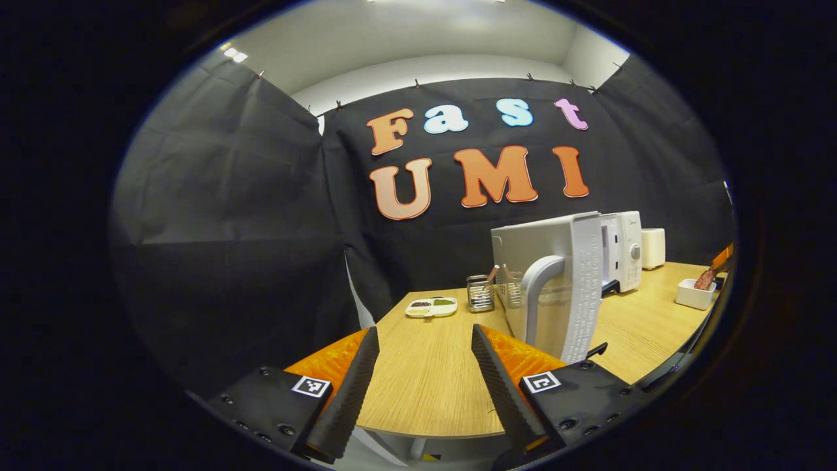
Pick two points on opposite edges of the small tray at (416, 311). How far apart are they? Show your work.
True span ≈ 16.4 cm
Edge pixels: (405, 308), (457, 305)
Apparent span = √((457 - 405)² + (308 - 305)²) = 52 px
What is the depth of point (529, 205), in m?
0.85
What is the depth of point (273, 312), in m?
0.54
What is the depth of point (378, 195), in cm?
100.8
